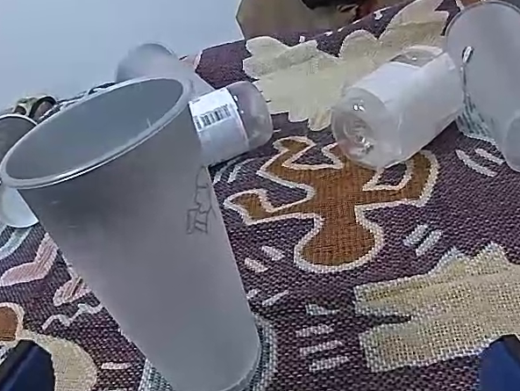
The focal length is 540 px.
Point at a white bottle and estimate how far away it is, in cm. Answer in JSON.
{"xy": [396, 112], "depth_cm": 37.2}
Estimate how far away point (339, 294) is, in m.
0.304
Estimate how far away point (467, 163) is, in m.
0.378
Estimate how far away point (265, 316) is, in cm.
30.7
